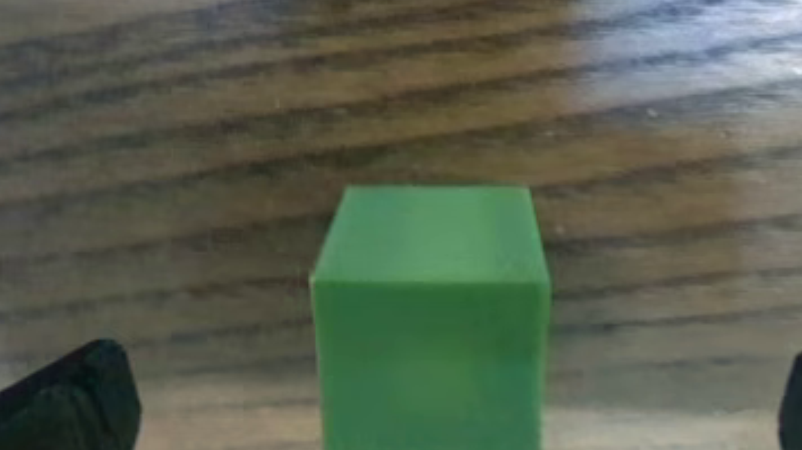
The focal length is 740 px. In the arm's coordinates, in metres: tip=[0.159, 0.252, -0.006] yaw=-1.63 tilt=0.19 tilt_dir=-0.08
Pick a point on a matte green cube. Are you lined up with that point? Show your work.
Matte green cube: pixel (431, 277)
Going straight down, the gripper lands at: (458, 386)
Offset right in the picture ~ -0.003 m
Offset up in the picture ~ 0.024 m
Picture right, in the arm's axes = (cos(yaw), sin(yaw)) = (cos(-1.63), sin(-1.63)) = (-0.059, -0.998)
Picture up, in the arm's axes = (-sin(yaw), cos(yaw)) = (0.998, -0.059)
Move = offset right * picture right + offset up * picture up = -0.003 * (-0.059, -0.998) + 0.024 * (0.998, -0.059) = (0.024, 0.002) m
Goal = tip + move = (0.159, 0.252) + (0.024, 0.002) = (0.183, 0.254) m
Length of the move = sqrt(0.024**2 + 0.002**2) = 0.024 m
Lined up (within 0.02 m)? 0.024 >= 0.02, so no
